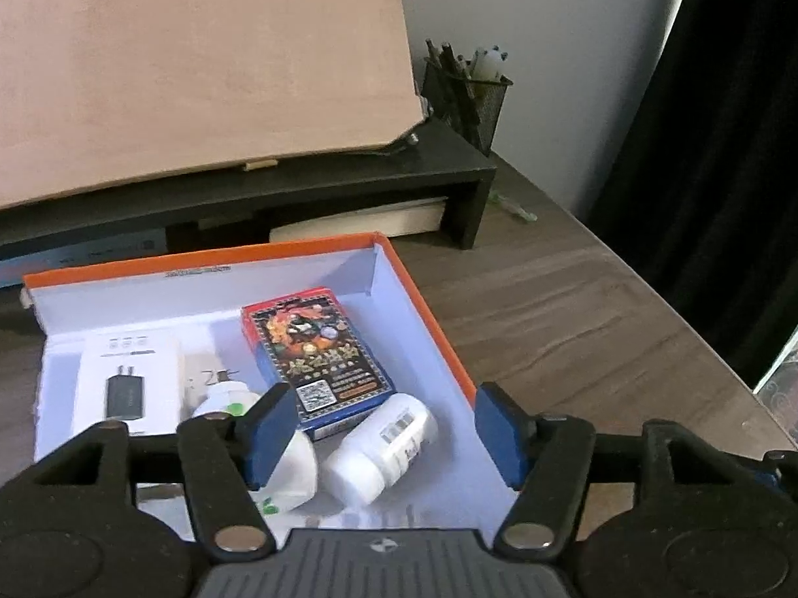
Judging by the image, how wide do you think the white pill bottle is in centimeters? Answer: Approximately 3.2 centimetres.
Find the depth of the tilted wooden board. Report lengths in centimeters. Answer: 25.7 centimetres or so.
What's the camera's distance to the white pill bottle in centimeters? Answer: 21.1 centimetres, roughly.
Distance between the green logo at pixel column 293, row 470 and the card deck box at pixel column 316, row 352 please
Report lengths in centimeters. Answer: I get 8.4 centimetres.
Is the green logo nearer to the camera than the card deck box at pixel column 316, row 352, or the other way round? Answer: The green logo is the nearer one.
Find which of the white charger box at pixel column 130, row 382 and the black monitor riser lies farther from the camera. Answer: It's the black monitor riser.
